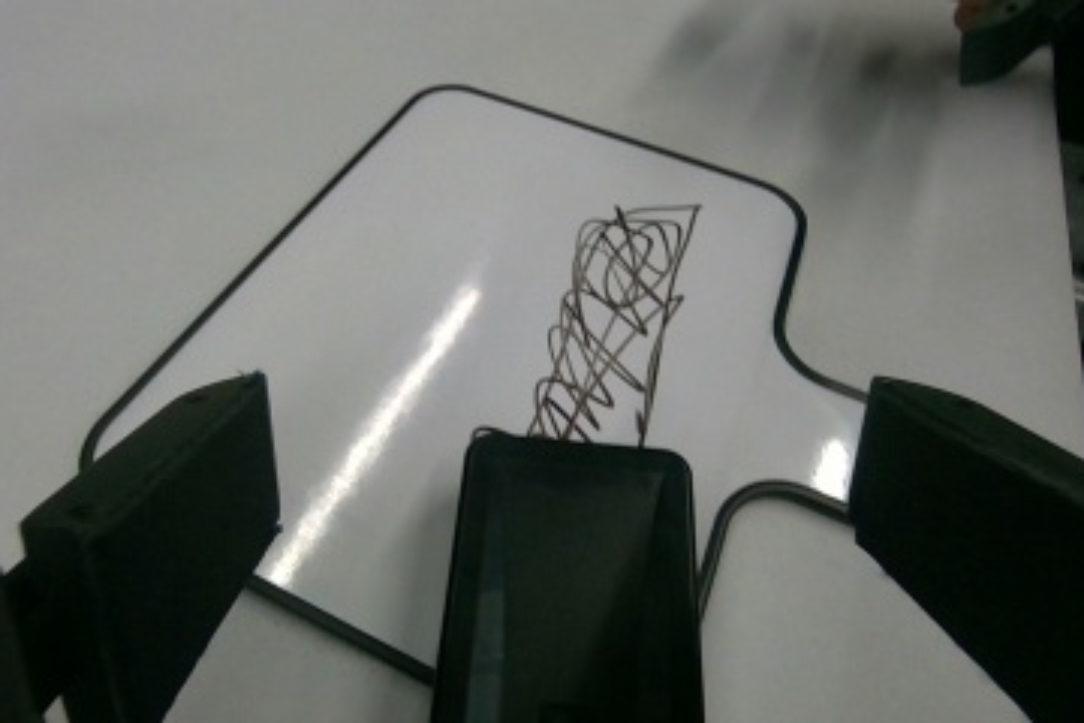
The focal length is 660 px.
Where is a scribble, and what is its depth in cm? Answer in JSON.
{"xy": [621, 302], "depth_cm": 21.2}
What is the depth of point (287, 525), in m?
0.166
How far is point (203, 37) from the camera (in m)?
0.295
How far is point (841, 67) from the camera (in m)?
0.308
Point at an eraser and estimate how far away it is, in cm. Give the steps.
Location: (567, 588)
Edge pixels: (450, 576), (694, 576)
Size in pixels = 694 − 450 = 244 px
True size ≈ 4.8 cm
Distance from the camera = focal length × true size ÷ size in pixels = 660 × 4.8 ÷ 244 = 13.0 cm
